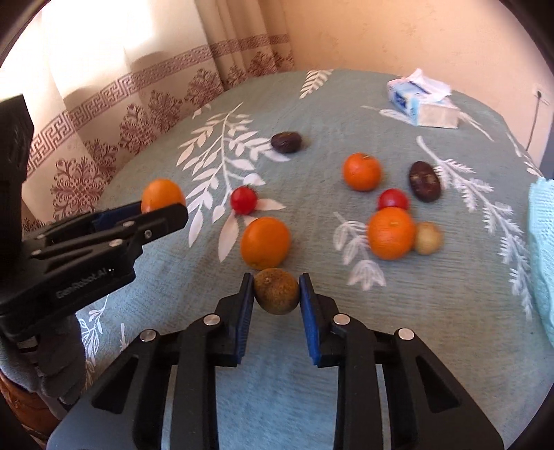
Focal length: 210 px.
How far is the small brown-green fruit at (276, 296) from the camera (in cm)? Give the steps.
Real size ~ 2.7 cm
Edge pixels: (275, 267), (278, 315)
Size in pixels = sqrt((278 - 275)**2 + (315 - 267)**2) = 48 px
Depth = focal length * real size / size in pixels = 210 * 2.7 / 48 = 11.8 cm
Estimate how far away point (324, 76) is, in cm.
41.0
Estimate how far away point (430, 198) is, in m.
0.161
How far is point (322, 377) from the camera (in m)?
0.105
